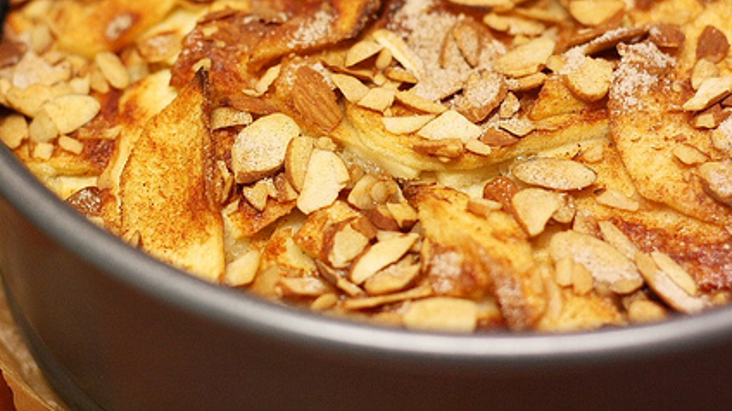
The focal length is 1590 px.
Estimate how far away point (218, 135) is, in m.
0.362
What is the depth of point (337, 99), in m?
0.365
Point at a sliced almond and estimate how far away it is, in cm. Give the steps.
Position in the image: (596, 259)
Opposite edges: (553, 237), (641, 284)
Size in the image = √((641 - 553)² + (284 - 237)²) = 100 px
Physical size ≈ 2.1 cm
Depth = focal length · physical size / size in the image = 1590 · 2.1 / 100 = 33.4 cm
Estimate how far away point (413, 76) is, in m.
0.367
